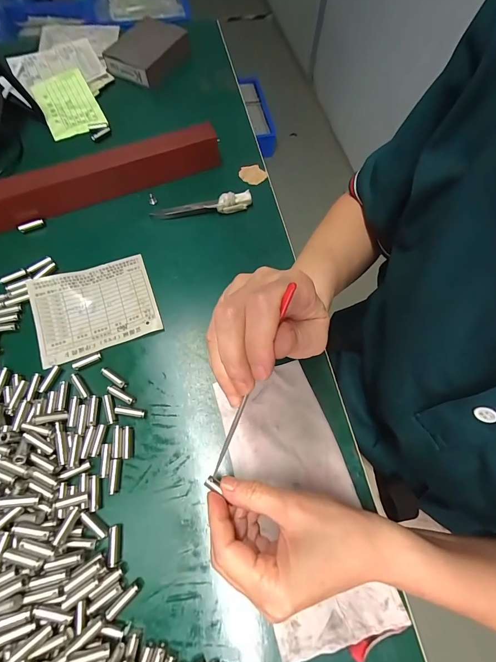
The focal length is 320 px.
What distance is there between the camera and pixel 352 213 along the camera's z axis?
32.5 cm

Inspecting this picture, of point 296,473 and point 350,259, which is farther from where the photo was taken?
point 350,259

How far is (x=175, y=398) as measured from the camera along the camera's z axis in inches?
10.74

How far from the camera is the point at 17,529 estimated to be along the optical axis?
216mm

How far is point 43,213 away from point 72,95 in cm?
18.0

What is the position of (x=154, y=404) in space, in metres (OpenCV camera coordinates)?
(-0.080, 0.063, 0.271)

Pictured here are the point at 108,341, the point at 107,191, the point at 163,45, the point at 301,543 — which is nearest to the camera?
the point at 301,543

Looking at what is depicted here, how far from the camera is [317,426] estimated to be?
26.0 cm

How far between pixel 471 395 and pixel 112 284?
30.0 cm

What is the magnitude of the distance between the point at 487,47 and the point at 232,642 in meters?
0.376

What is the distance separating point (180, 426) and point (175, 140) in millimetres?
285

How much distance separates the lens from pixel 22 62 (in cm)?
41.7

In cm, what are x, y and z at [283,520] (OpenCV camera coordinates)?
(2.2, 11.6, 19.4)

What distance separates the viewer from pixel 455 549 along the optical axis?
20.8 centimetres

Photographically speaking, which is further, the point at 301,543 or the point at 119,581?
the point at 119,581

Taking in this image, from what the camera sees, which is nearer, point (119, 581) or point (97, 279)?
point (119, 581)

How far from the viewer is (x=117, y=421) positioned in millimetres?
260

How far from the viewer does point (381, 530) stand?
192 mm

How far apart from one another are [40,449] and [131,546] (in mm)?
100

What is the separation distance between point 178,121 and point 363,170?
29.7 centimetres

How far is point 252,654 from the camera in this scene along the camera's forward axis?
0.681 feet

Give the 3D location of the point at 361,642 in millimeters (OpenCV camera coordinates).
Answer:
(75, 205, 208)

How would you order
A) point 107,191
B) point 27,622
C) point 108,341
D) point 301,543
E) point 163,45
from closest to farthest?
1. point 301,543
2. point 27,622
3. point 108,341
4. point 107,191
5. point 163,45
